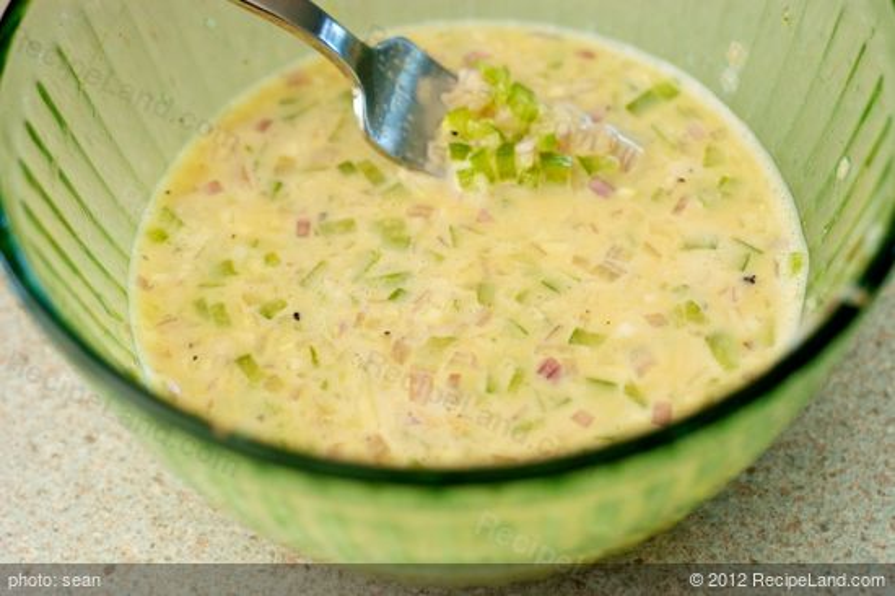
Depth reading at the spot at pixel (767, 145)?
A. 28 centimeters
B. 45 centimeters
C. 17 centimeters
D. 11 centimeters
B
If I'm looking through this camera, how far away is the chopped celery at pixel (653, 98)?
A. 89 centimeters
B. 24 centimeters
C. 47 centimeters
D. 171 centimeters
C
Estimate how far the chopped celery at pixel (653, 98) lies from the yellow liquid at pixel (464, 274) in the physical scene.
A. 3 centimeters
B. 2 centimeters
C. 8 centimeters
D. 5 centimeters
C
Give me the range from the camera to the yellow liquid at pixel (464, 274).
A. 29 centimeters
B. 42 centimeters
C. 21 centimeters
B
How far from the camera would you say the spot at pixel (275, 155) is?
A. 46 centimeters
B. 65 centimeters
C. 32 centimeters
D. 94 centimeters
A
Let me know the depth of the spot at pixel (451, 179).
A. 21 centimeters
B. 44 centimeters
B
